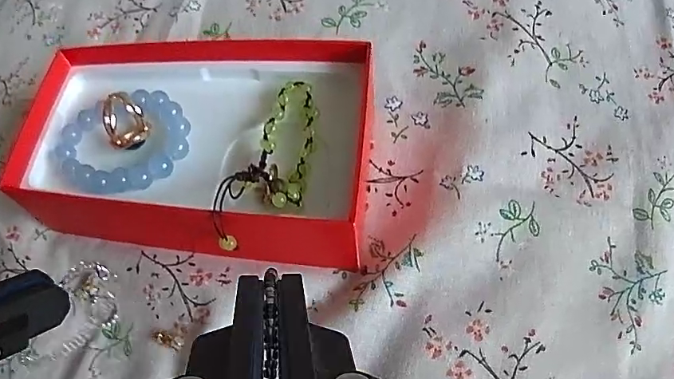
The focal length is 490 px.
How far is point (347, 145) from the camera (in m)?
0.219
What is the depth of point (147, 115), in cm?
25.1
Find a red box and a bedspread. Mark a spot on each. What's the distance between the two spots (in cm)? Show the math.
Red box: pixel (275, 237), depth ~ 20.9 cm
Bedspread: pixel (647, 193), depth ~ 20.6 cm
Gap in the image plane ~ 20.0 cm
Depth gap = 20.9 - 20.6 = 0.3 cm
Distance = sqrt(gap in the image plane**2 + depth gap**2) = sqrt(20.0**2 + 0.3**2) = 20.0 cm
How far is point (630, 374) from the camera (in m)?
0.170
